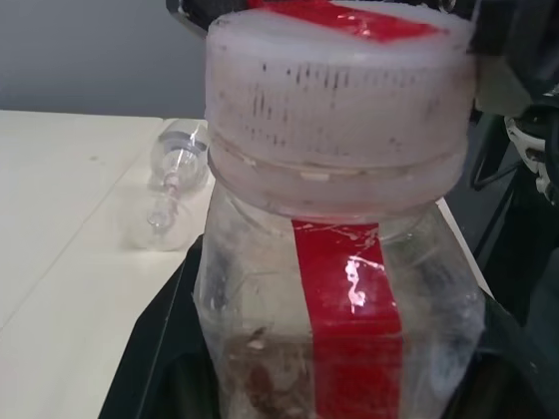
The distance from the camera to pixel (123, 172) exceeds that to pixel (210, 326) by 417 millimetres.
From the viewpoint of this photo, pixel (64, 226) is 392 millimetres away.
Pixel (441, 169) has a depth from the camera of 62 millimetres.
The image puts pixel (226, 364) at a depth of 60 millimetres.
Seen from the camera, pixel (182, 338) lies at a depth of 61 millimetres.
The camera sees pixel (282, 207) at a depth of 60 millimetres.
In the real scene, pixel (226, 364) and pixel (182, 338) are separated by 8 millimetres, point to point.
